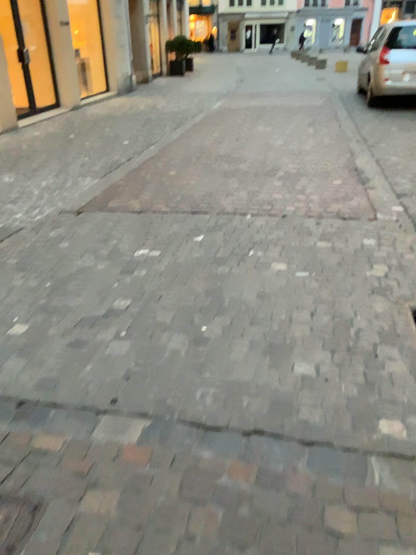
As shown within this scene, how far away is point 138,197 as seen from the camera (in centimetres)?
426

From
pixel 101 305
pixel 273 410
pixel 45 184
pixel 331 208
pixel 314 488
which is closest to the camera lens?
pixel 314 488

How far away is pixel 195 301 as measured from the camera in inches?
98.6

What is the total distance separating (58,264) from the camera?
3031 millimetres

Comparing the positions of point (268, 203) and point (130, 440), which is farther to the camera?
point (268, 203)

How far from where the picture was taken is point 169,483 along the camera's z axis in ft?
4.79

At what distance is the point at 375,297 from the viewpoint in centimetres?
254

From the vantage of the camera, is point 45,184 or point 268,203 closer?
point 268,203

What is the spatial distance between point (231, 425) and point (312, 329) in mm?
752

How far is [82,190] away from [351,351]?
3.25 m

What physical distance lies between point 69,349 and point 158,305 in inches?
21.0

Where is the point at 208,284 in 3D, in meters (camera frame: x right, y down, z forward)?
(0.01, 0.07, 2.68)

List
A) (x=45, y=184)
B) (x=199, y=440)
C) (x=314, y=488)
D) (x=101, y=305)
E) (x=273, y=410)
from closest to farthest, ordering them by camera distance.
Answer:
(x=314, y=488), (x=199, y=440), (x=273, y=410), (x=101, y=305), (x=45, y=184)

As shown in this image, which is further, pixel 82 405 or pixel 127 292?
pixel 127 292

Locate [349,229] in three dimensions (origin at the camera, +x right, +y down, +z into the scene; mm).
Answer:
(1075, -315, 3467)

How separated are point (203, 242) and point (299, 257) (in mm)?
684

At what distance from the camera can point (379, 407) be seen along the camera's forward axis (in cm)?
177

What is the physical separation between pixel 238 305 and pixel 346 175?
8.80 ft

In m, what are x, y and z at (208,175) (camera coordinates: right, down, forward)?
(0.01, -0.96, 4.60)

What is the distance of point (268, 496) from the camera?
142 cm

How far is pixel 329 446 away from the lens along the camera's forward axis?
160cm

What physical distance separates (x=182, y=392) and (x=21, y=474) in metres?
0.64

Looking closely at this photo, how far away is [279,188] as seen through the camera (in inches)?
168
